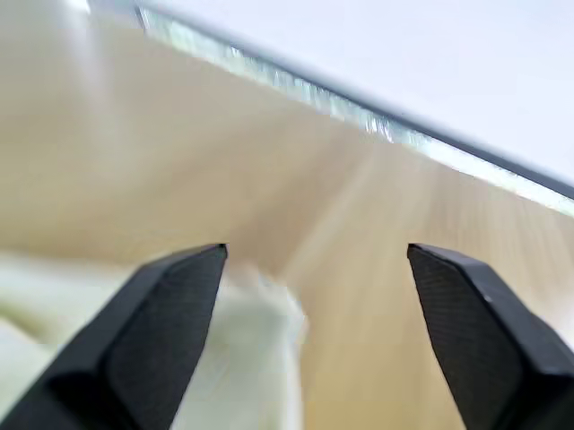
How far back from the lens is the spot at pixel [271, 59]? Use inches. It's 21.4 inches away.
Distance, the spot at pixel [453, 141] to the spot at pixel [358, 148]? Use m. Estimated: 0.194 metres.
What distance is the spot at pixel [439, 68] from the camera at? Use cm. About 45.1 centimetres from the camera.
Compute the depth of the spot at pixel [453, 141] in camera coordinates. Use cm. 50.9 centimetres.
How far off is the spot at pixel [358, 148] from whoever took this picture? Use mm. Somewhere near 466 millimetres.
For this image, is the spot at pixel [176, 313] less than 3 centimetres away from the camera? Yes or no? No
